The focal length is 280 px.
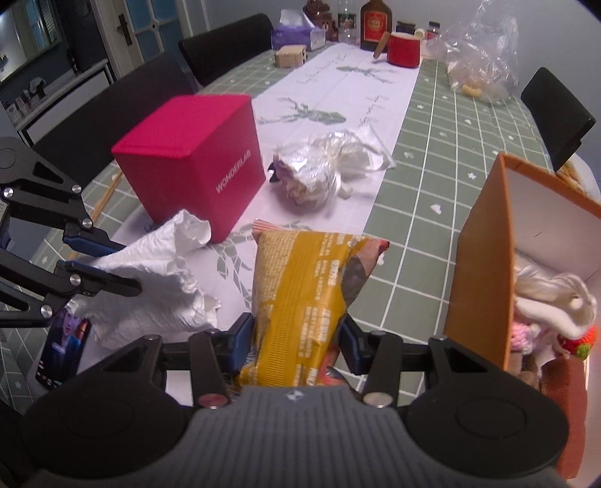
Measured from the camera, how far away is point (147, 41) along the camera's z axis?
118.1 centimetres

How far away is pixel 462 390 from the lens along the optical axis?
0.176 feet

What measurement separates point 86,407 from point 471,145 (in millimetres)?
515

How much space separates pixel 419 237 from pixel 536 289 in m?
0.146

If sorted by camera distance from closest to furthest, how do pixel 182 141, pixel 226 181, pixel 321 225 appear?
1. pixel 182 141
2. pixel 226 181
3. pixel 321 225

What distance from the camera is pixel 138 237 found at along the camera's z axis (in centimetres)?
31.1

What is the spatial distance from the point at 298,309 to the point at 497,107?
68.3 cm

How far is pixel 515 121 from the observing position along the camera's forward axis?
426 millimetres

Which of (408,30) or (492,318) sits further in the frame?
(408,30)

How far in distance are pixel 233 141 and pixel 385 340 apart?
232 mm

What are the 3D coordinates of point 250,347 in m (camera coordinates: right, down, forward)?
(-0.020, 0.042, 0.119)

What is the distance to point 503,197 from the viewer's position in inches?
6.34

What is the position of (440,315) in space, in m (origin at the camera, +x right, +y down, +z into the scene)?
(0.132, 0.057, 0.228)

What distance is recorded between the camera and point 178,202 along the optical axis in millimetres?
258

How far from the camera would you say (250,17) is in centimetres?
68.8

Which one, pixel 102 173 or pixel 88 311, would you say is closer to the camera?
pixel 88 311

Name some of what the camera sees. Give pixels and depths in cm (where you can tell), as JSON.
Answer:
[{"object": "magenta cube box", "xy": [188, 165], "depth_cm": 21.0}, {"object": "phone", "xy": [60, 349]}, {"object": "towel", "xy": [158, 289], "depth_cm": 15.9}, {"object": "yellow snack bag", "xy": [301, 285], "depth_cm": 12.4}, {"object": "crumpled plastic bag", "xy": [319, 169], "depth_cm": 27.7}, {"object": "red pot", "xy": [404, 49], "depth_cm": 54.5}]

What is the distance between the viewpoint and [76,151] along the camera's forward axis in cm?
37.8
